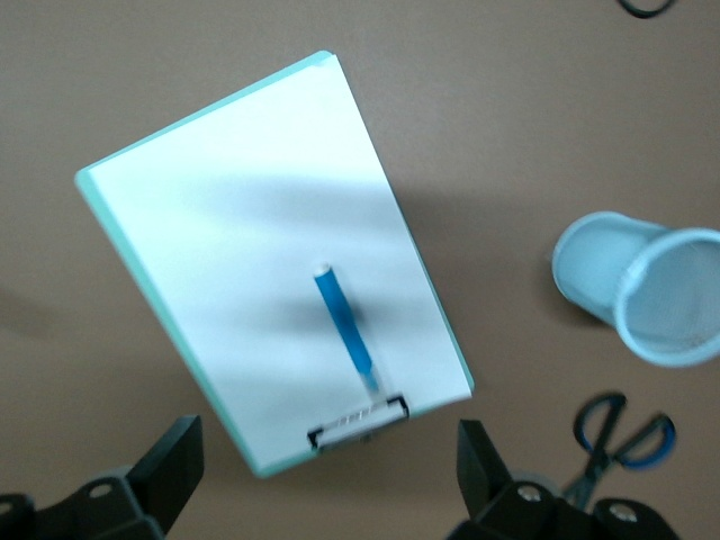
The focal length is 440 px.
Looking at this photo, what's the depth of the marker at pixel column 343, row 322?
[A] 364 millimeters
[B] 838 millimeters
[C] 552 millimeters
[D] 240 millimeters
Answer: A
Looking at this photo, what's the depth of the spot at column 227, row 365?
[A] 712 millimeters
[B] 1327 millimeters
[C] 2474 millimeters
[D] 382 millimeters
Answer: D
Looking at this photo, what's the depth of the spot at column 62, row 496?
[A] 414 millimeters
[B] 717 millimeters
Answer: A
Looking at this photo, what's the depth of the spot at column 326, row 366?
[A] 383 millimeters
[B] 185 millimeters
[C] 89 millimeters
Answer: A
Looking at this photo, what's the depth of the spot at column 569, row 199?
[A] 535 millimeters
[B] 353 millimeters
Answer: B
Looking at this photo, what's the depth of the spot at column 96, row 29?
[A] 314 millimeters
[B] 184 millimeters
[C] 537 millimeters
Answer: A
